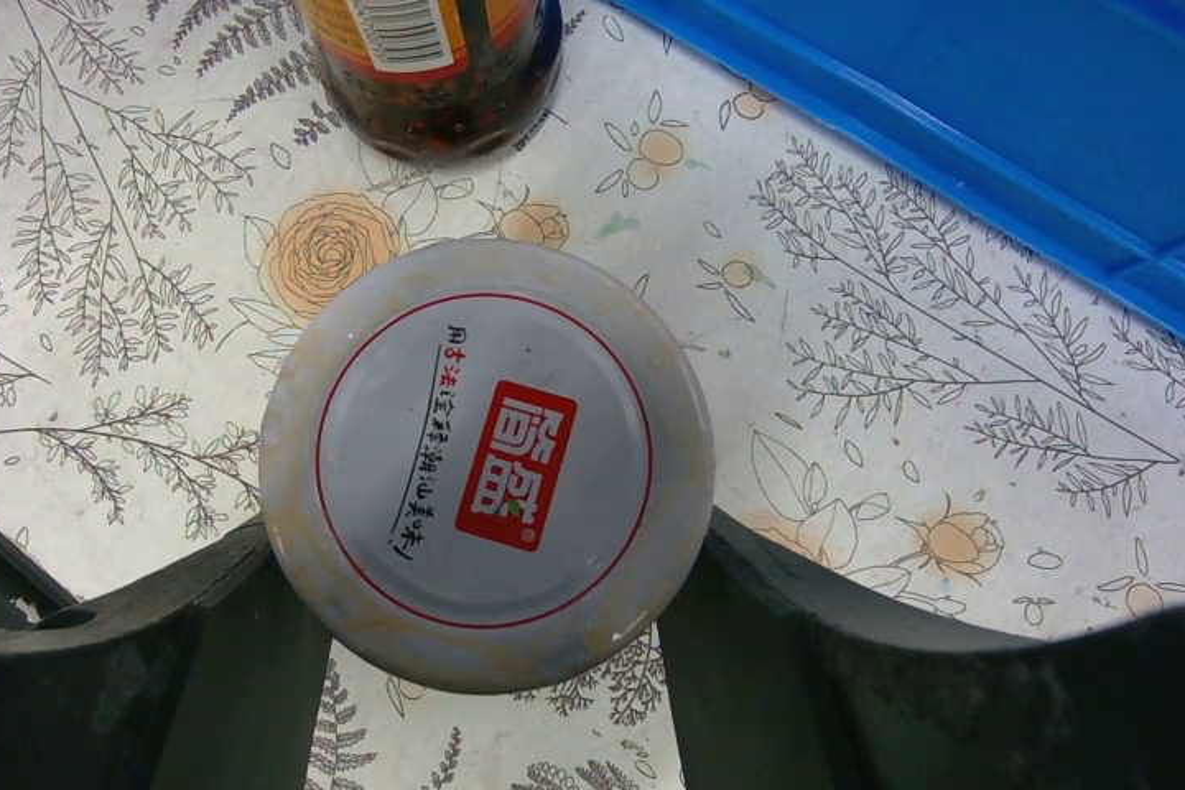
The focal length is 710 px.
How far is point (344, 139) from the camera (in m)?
0.207
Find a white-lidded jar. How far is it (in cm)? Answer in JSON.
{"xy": [489, 453], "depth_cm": 9.3}
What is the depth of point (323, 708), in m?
0.179
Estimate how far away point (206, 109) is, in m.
0.210
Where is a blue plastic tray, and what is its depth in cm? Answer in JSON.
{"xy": [1017, 97], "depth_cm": 16.3}
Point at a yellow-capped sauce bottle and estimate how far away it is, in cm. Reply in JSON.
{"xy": [436, 66], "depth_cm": 16.3}
